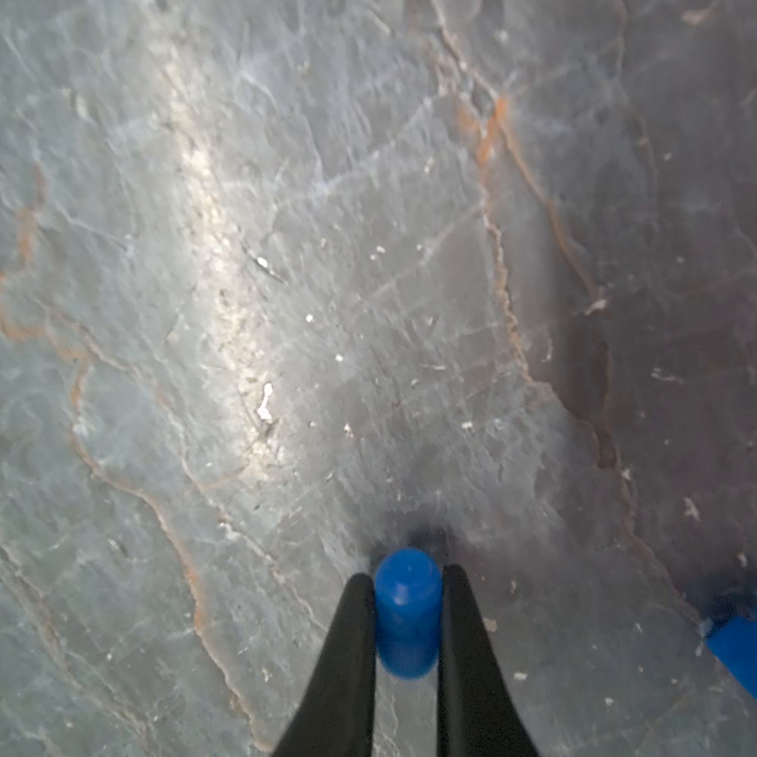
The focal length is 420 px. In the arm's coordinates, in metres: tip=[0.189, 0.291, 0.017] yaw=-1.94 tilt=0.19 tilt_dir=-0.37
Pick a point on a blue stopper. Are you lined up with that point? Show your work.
Blue stopper: pixel (407, 615)
Going straight down, the gripper lands at: (398, 608)
Gap right in the image: about 0.001 m
Gap up in the image: about 0.008 m
Image right, in the arm's axes = (cos(yaw), sin(yaw)) = (cos(-1.94), sin(-1.94)) = (-0.361, -0.933)
Image up, in the arm's axes = (-sin(yaw), cos(yaw)) = (0.933, -0.361)
Move = gap right * image right + gap up * image up = 0.001 * (-0.361, -0.933) + 0.008 * (0.933, -0.361) = (0.007, -0.004) m
New position = tip + move = (0.189, 0.291) + (0.007, -0.004) = (0.196, 0.287) m
Distance to move = sqrt(0.007^2 + (-0.004)^2) = 0.008 m
Lined up (within 0.02 m)? 0.008 < 0.02, so yes
